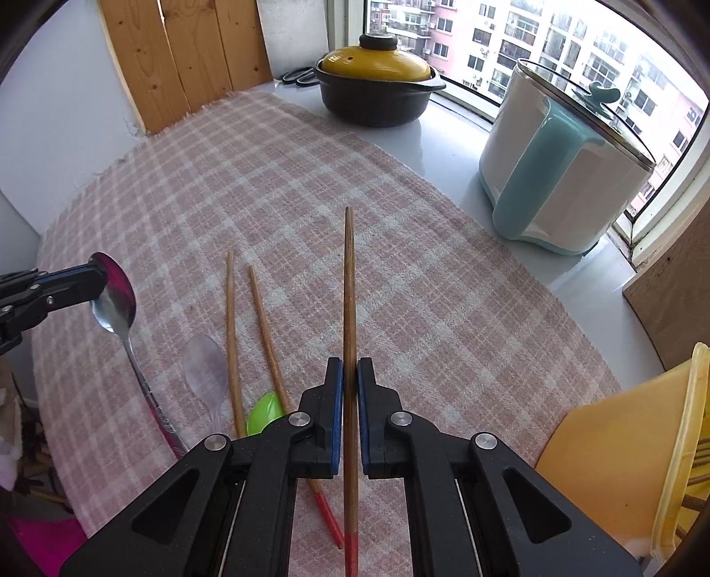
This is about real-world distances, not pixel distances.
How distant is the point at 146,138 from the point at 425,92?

47.9cm

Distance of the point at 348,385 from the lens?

11.2cm

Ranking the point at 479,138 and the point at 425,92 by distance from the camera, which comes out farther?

the point at 479,138

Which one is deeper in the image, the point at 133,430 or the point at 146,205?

the point at 146,205

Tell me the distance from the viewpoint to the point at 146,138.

33.7cm

